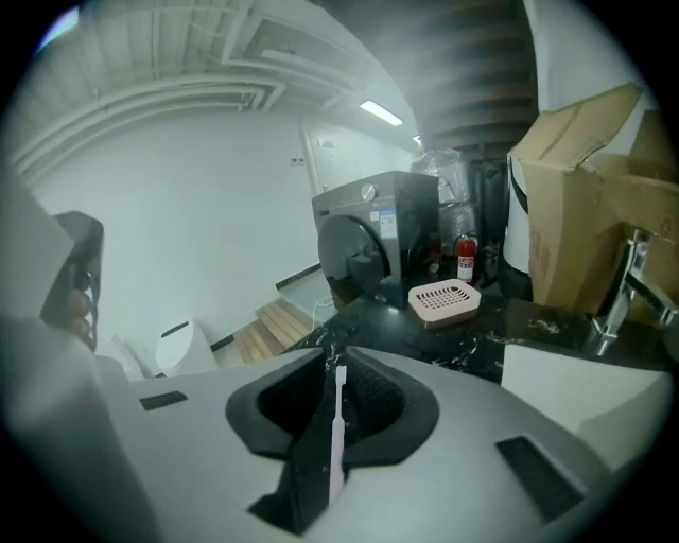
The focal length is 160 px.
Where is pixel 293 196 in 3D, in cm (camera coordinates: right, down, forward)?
(-55.4, -89.7, 188.0)

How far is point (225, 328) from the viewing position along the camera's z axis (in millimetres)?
1535

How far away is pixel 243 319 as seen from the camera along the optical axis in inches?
65.66

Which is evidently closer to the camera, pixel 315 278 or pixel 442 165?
pixel 442 165

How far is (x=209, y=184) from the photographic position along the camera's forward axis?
1254 mm

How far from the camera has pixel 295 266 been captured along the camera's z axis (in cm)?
203.6

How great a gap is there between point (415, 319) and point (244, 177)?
2.00 m

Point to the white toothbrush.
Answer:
[336,428]

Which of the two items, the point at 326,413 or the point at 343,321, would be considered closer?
the point at 326,413

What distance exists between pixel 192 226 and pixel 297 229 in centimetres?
118.6

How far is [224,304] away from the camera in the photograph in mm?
1514

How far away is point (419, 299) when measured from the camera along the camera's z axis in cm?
27.8

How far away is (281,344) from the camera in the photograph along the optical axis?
129.3 cm

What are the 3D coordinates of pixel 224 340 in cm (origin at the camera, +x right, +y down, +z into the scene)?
(-127.7, 82.8, 149.9)

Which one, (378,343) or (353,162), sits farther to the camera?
(353,162)

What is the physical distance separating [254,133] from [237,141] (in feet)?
0.79

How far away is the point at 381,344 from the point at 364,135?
11.572ft

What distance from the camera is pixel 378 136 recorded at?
2756mm
